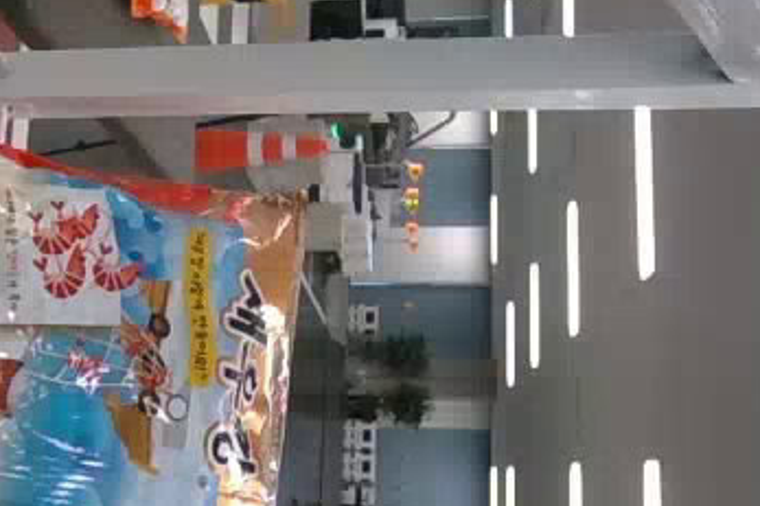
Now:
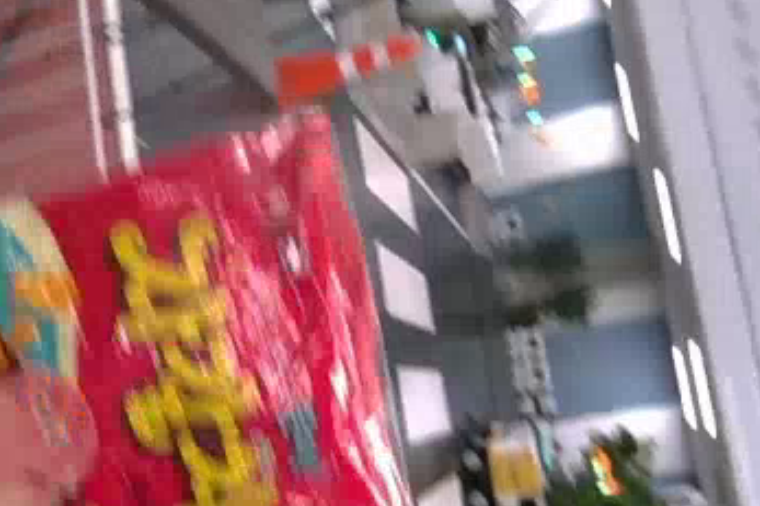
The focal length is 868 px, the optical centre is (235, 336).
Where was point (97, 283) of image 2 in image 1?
out of view
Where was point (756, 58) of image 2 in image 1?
out of view
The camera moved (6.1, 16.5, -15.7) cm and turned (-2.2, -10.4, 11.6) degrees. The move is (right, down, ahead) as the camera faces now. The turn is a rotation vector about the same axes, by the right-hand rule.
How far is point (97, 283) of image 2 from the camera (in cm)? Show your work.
Same point in image 1: out of view, so can't triangulate
Estimated depth: about 35.8 cm
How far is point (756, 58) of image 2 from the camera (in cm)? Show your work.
Same point in image 1: out of view, so can't triangulate
Estimated depth: about 31.5 cm
